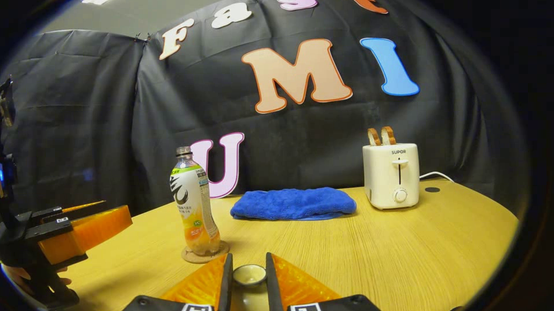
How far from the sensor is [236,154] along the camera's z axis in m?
0.702

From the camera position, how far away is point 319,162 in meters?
0.650

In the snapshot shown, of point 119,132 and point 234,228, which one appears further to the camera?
point 119,132

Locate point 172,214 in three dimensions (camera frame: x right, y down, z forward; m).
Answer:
(-0.340, 0.216, 0.508)

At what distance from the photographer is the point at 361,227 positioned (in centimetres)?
30.8

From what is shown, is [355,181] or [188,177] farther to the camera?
[355,181]

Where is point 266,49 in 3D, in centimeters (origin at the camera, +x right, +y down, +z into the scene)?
(-2.6, -50.6, 66.0)

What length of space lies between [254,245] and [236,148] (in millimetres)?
478

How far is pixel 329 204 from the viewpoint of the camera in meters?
0.393

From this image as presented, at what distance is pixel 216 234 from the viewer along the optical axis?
26.1 cm

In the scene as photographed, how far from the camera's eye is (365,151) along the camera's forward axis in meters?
0.466

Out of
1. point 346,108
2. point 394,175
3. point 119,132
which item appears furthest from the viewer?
point 119,132

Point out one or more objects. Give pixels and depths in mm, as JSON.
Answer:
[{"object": "teacup lid", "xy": [250, 287], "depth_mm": 94}]

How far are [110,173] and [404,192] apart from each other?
1.198 meters

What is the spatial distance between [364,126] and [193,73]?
788mm

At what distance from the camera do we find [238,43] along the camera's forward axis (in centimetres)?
69.7

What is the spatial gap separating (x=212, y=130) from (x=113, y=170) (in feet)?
2.043

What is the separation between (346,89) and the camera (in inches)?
23.38
